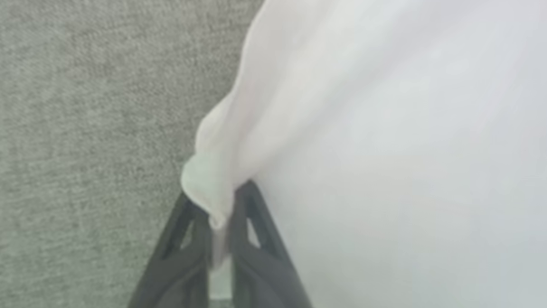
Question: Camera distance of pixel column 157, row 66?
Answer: 11.3 cm.

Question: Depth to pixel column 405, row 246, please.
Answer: 11.0 cm.

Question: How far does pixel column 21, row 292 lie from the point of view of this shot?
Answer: 10.8 cm.

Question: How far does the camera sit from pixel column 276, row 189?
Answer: 10.7 cm.

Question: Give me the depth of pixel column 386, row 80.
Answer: 11.0 cm.

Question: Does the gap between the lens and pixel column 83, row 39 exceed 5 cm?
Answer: Yes.

